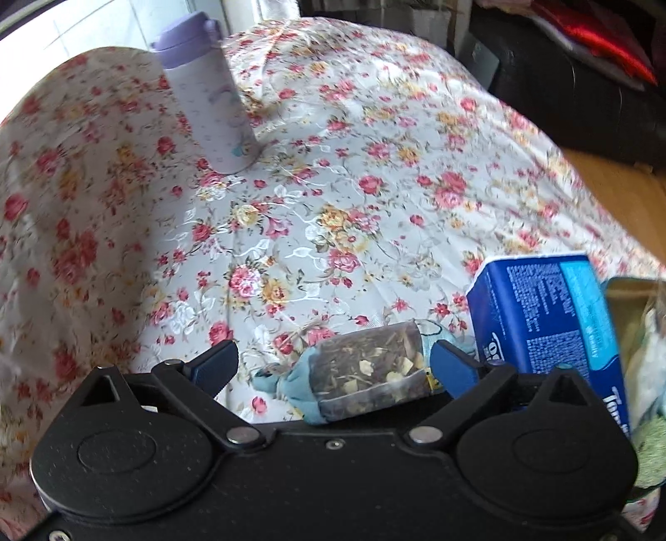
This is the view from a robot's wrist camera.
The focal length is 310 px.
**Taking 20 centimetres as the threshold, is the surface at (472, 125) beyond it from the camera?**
yes

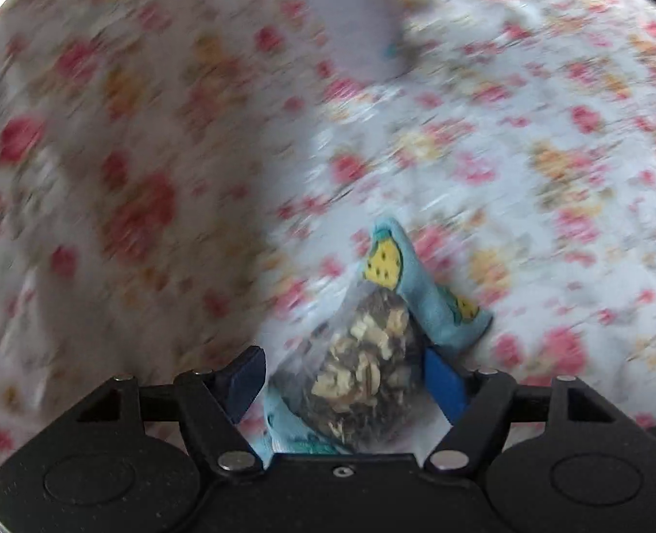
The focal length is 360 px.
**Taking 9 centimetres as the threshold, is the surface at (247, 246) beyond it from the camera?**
yes

